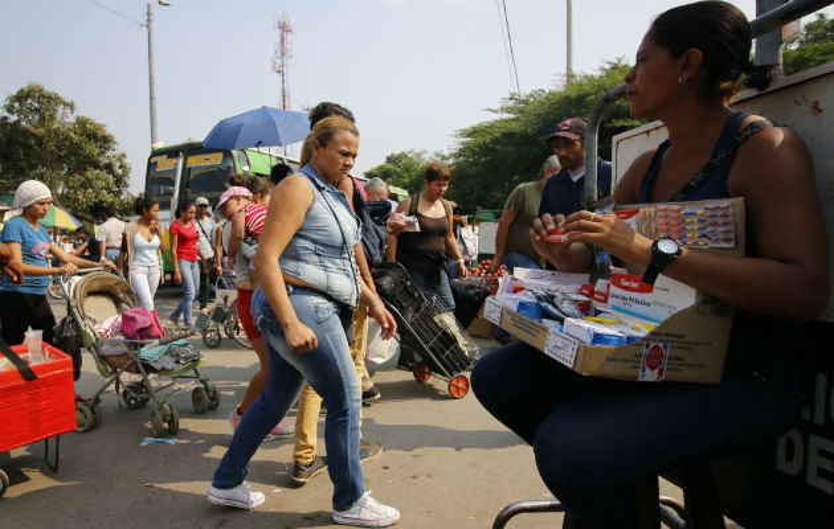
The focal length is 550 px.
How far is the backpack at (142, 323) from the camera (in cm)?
419.9
